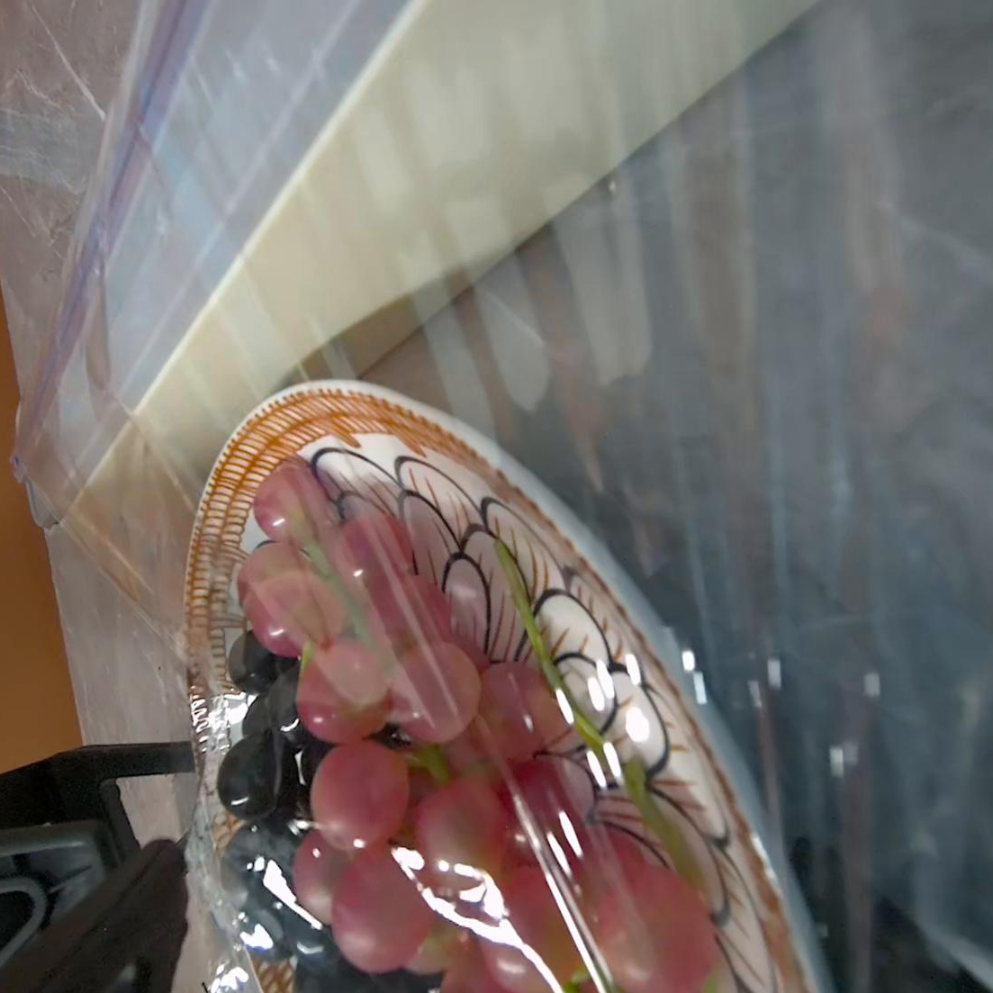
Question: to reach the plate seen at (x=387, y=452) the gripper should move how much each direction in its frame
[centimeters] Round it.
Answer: left by 2, then up by 4, then forward by 6

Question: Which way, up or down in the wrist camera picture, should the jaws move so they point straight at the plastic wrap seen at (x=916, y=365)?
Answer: up

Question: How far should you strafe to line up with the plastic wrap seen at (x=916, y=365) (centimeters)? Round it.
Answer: right by 6

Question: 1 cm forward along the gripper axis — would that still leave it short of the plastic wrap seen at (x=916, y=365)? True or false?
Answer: True.

